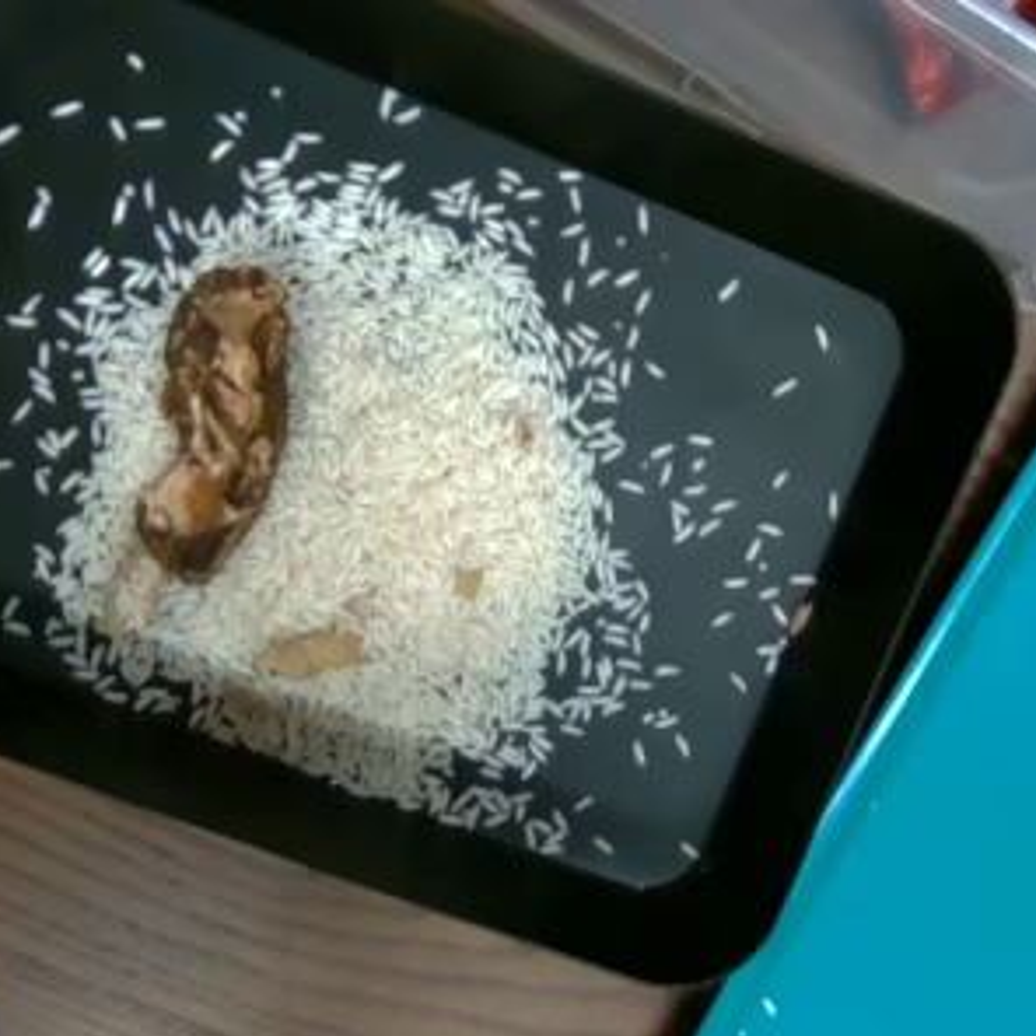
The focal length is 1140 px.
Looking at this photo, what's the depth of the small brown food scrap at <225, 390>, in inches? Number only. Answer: 10.1
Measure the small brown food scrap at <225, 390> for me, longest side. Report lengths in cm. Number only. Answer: 7.3
